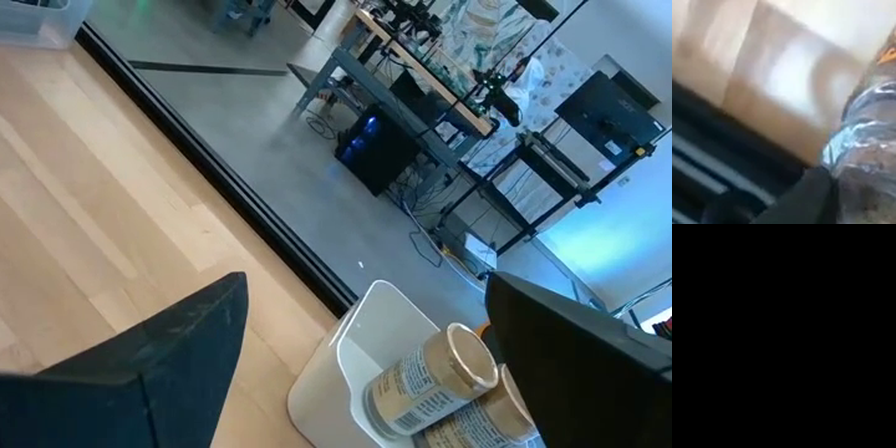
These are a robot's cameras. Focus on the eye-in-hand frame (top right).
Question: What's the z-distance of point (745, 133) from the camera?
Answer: 7 inches

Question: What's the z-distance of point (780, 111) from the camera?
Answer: 7 inches

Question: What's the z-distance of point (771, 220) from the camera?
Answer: 3 inches

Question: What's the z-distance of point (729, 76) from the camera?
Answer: 7 inches

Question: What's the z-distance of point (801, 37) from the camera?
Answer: 6 inches

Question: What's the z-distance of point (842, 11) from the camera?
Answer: 5 inches

